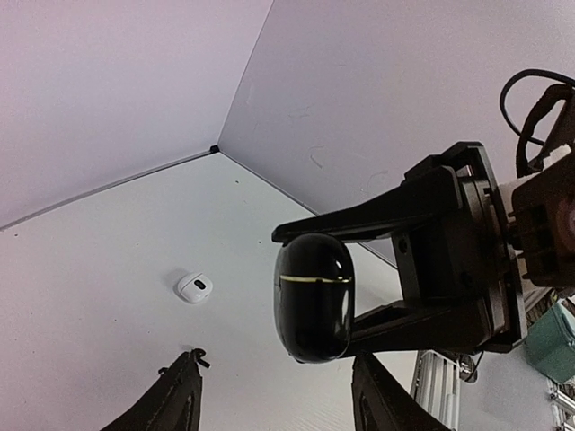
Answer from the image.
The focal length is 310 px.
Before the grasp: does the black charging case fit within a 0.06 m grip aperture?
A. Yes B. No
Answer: A
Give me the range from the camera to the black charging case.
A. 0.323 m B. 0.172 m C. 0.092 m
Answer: C
